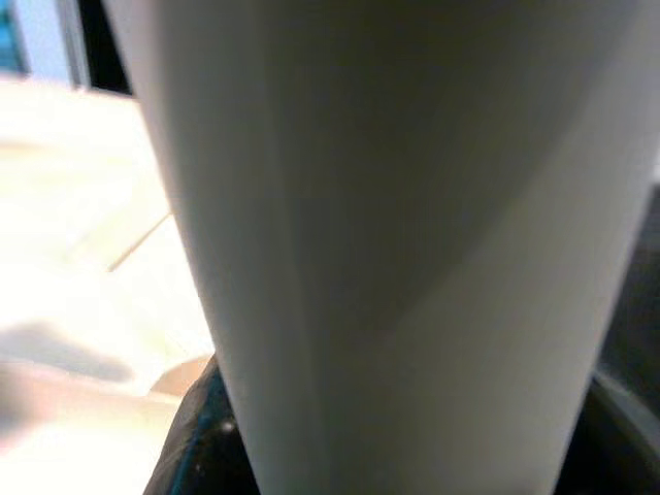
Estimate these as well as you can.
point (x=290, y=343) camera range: 5.1 cm
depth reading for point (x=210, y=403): 6.1 cm
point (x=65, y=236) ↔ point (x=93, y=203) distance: 3.7 cm
